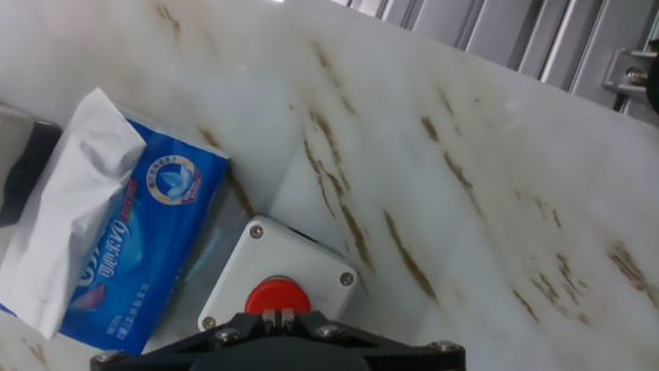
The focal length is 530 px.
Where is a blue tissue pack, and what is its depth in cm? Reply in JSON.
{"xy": [156, 217], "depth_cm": 31.6}
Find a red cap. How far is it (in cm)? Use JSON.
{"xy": [277, 294], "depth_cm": 27.1}
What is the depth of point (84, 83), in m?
0.365
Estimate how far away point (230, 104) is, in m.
0.367
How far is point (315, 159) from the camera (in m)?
0.369
